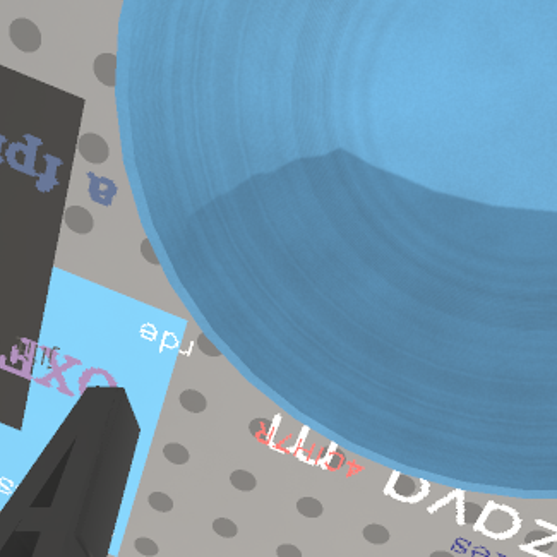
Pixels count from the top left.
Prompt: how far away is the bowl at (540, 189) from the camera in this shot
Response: 22.5 centimetres or so.

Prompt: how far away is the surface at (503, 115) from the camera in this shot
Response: 21.8 centimetres or so.

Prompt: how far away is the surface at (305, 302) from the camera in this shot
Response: 23.2 centimetres or so.

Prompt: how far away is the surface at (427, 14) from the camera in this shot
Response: 21.0 centimetres or so.

